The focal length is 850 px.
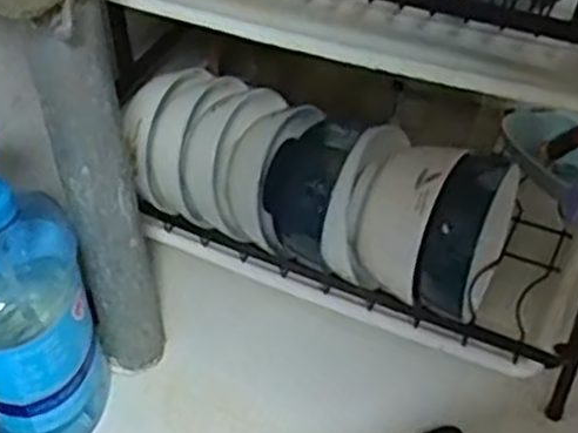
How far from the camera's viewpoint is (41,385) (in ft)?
1.880

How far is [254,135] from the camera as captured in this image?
68.1cm

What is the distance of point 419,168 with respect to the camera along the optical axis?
2.080 feet

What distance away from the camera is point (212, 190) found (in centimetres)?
69.0

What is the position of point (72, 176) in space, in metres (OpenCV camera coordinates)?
(-0.141, -0.026, 0.545)

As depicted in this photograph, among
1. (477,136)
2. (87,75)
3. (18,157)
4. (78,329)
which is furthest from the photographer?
(477,136)

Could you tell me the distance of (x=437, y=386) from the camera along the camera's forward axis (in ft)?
2.242

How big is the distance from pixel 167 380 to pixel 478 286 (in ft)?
0.867

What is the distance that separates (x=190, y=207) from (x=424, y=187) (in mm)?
204

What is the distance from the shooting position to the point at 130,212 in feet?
1.911

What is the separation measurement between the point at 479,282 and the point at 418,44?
241 mm

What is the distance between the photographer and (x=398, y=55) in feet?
1.658

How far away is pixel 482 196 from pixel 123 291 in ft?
0.878

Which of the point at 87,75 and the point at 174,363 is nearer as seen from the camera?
the point at 87,75

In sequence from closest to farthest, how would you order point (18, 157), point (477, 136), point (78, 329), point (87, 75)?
point (87, 75), point (78, 329), point (18, 157), point (477, 136)

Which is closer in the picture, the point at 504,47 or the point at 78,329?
the point at 504,47

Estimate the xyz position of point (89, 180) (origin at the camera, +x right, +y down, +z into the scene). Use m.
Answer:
(-0.130, -0.024, 0.546)

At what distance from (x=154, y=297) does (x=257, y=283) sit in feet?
0.289

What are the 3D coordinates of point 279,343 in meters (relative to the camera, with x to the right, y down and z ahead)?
(-0.009, 0.104, 0.708)

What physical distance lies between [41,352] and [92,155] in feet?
0.455

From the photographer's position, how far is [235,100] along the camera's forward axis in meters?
0.696

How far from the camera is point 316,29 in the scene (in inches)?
21.57

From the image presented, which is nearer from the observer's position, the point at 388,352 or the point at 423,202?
the point at 423,202
